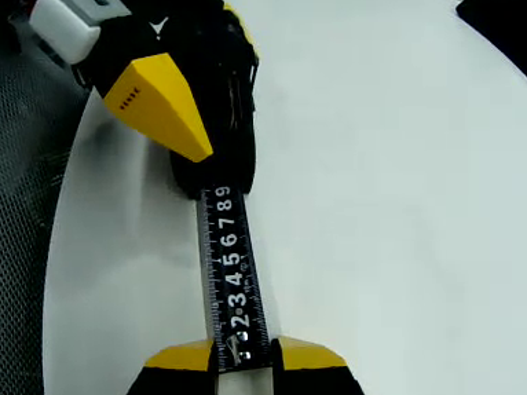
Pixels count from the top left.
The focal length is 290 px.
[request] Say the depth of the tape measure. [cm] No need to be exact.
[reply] 13
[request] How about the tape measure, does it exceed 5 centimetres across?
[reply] No.
